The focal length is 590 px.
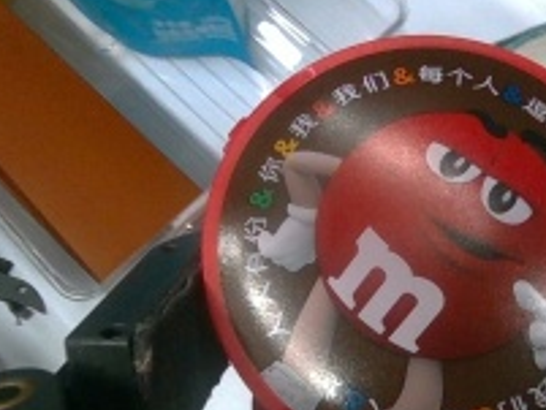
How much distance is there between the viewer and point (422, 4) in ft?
1.001

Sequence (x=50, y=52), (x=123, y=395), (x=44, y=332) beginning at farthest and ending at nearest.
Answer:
1. (x=44, y=332)
2. (x=50, y=52)
3. (x=123, y=395)

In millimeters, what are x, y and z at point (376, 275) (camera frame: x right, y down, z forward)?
(15, 10, 82)

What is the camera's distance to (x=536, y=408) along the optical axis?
0.241 feet

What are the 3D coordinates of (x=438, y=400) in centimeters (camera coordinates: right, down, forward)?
(2.2, 2.6, 7.6)

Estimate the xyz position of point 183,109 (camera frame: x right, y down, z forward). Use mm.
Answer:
(-42, -46, 300)

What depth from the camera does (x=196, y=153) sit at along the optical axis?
29.1cm

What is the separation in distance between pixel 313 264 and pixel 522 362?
3.2cm

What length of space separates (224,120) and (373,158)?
21.6cm

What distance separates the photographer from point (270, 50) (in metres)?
0.306

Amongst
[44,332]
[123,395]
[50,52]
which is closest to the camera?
[123,395]

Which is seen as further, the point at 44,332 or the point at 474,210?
the point at 44,332

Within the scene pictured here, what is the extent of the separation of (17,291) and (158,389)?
0.563 feet

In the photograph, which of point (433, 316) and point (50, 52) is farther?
point (50, 52)

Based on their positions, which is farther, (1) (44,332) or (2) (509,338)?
(1) (44,332)

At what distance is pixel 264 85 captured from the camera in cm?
29.9

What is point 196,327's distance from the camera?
0.085 m

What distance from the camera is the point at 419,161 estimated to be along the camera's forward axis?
85mm

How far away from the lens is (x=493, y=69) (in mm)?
85

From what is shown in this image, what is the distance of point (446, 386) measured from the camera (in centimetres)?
7.6

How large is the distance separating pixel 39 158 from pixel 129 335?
0.179 meters
